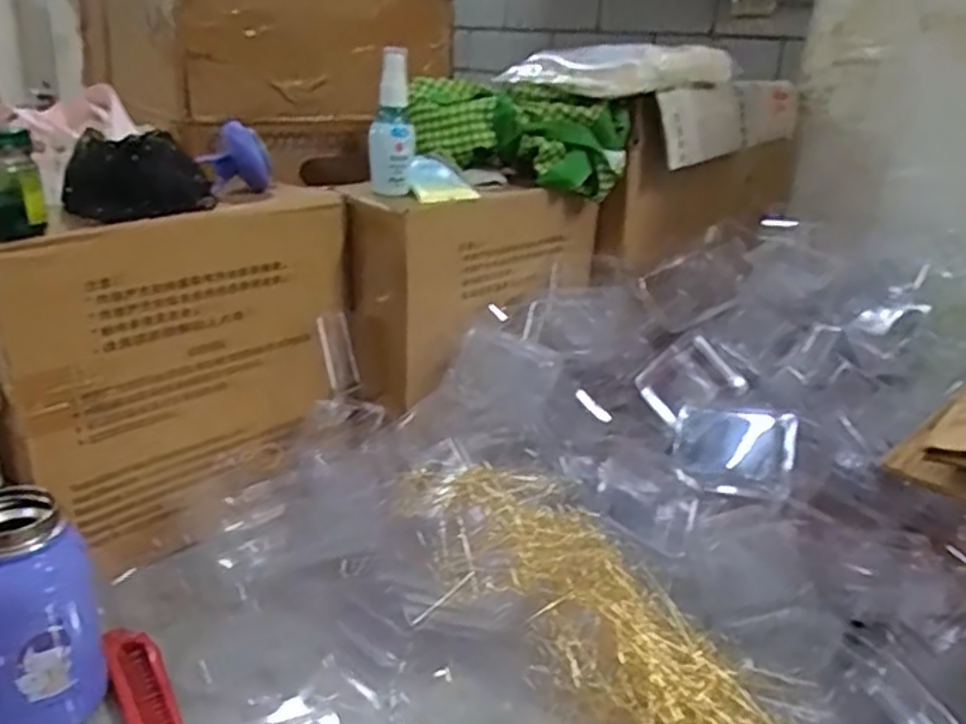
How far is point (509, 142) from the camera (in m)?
0.741
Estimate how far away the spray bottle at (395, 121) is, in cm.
68.3
